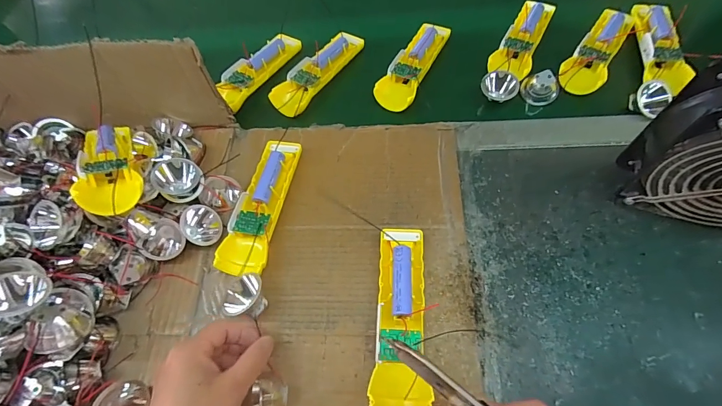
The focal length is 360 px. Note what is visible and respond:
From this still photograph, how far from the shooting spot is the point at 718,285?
323mm

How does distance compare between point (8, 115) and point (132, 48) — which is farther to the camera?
point (8, 115)

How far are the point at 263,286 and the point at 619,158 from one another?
390mm

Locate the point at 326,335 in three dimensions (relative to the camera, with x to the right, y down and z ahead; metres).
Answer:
(-0.032, 0.124, 0.335)

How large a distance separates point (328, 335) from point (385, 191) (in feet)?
0.523

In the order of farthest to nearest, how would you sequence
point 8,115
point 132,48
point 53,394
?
point 8,115 → point 132,48 → point 53,394

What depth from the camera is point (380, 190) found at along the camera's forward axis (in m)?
0.394

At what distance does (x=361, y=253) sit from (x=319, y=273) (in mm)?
47

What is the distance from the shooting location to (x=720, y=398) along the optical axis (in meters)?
0.288

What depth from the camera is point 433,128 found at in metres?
0.417

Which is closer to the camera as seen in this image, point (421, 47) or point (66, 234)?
point (66, 234)

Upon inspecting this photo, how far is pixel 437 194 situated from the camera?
1.262 ft

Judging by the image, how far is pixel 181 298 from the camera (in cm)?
35.2

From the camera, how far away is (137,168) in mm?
358

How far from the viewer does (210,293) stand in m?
0.355

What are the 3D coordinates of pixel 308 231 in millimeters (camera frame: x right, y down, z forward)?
(-56, 30, 380)

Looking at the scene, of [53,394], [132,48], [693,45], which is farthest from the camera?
[693,45]

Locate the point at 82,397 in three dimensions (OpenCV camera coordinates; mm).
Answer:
(-223, 156, 286)

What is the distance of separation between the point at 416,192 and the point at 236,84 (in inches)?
10.56

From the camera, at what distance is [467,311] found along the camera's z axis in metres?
0.333

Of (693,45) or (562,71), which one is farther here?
(693,45)

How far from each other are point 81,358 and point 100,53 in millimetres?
280

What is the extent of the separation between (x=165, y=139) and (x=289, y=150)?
0.143 meters
